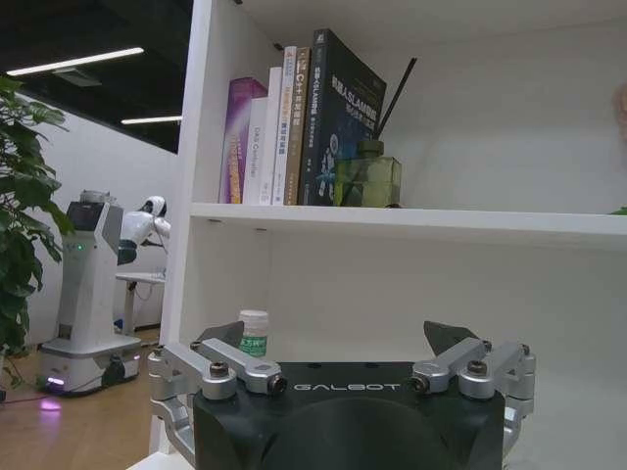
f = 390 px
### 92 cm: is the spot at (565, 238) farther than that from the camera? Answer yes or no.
no

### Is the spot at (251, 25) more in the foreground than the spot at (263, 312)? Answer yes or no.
no

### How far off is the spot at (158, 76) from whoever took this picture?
Its depth is about 628.6 cm.

